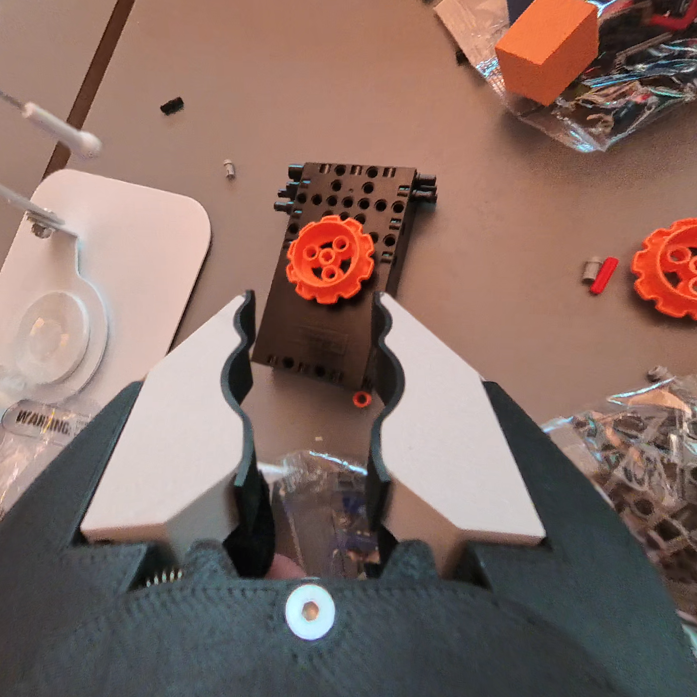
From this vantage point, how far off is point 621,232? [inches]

about 7.1 inches

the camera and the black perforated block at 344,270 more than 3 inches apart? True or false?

true

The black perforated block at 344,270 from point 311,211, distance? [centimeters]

about 3.6 centimeters

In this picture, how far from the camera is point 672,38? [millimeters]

about 175 millimeters

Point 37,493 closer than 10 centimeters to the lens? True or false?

true

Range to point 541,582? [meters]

about 0.060 meters

